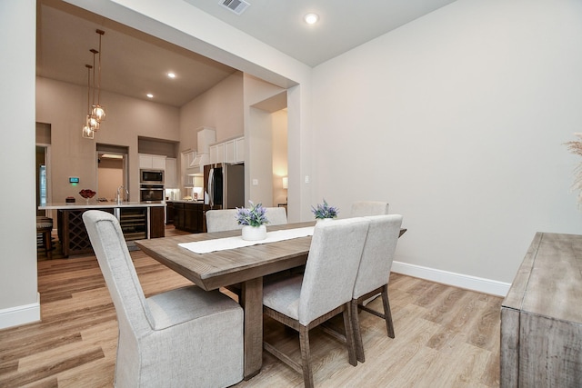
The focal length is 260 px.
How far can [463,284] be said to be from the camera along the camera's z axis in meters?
2.85

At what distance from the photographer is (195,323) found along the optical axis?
1.29m

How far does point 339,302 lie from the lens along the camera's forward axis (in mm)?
1527

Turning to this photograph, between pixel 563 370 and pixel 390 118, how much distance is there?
3.21 meters

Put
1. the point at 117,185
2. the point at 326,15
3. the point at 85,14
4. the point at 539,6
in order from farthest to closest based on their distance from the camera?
the point at 117,185 > the point at 85,14 > the point at 326,15 > the point at 539,6

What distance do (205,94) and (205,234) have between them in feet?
21.5

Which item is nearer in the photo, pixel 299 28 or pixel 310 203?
pixel 299 28

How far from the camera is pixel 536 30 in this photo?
2428 millimetres

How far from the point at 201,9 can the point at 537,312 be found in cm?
370

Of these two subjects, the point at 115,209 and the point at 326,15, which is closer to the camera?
the point at 326,15

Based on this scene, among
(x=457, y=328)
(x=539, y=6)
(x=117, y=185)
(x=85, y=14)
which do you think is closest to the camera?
(x=457, y=328)

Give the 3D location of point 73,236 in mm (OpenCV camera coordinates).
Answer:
(-3439, 675, 4113)

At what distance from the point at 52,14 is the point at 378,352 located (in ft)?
20.9

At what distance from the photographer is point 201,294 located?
1544 mm

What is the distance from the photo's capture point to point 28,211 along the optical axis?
209cm

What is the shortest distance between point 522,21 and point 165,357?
12.8 feet

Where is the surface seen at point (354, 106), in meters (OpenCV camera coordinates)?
(0.92, -1.28, 3.81)

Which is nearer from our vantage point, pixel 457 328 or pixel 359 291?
pixel 359 291

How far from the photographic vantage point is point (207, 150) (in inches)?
275

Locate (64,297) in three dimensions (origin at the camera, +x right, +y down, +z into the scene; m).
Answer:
(-2.26, 1.03, 2.60)

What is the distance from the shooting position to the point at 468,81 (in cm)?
281

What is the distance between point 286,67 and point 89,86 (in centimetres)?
614

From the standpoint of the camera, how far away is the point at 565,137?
2.30 m
